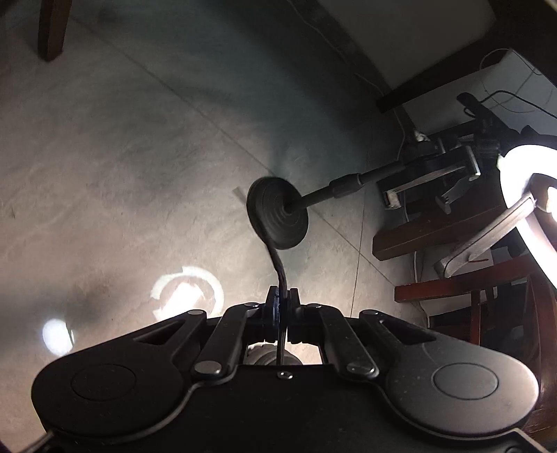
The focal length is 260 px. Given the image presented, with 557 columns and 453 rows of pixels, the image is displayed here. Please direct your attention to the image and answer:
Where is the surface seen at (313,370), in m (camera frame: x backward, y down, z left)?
(-0.063, 0.038, -0.008)

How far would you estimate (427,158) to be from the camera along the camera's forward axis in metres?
0.152

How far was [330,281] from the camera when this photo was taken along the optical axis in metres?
0.453

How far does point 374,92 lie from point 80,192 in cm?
107.3

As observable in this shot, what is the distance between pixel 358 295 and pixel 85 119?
0.551 metres

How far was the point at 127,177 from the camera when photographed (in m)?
0.250

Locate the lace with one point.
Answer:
[279, 265]

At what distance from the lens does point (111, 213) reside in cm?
23.0

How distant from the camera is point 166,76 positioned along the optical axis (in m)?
0.307

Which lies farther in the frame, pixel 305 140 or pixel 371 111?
pixel 371 111

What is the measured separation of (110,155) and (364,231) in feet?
1.706

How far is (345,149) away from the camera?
621 mm

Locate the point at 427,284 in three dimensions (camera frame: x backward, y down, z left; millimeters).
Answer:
(-568, 136, -354)

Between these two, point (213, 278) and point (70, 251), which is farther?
point (213, 278)

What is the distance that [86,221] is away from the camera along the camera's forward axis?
0.208 m

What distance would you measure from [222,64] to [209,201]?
0.276 metres

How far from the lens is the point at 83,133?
21.4 cm

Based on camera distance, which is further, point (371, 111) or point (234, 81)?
point (371, 111)
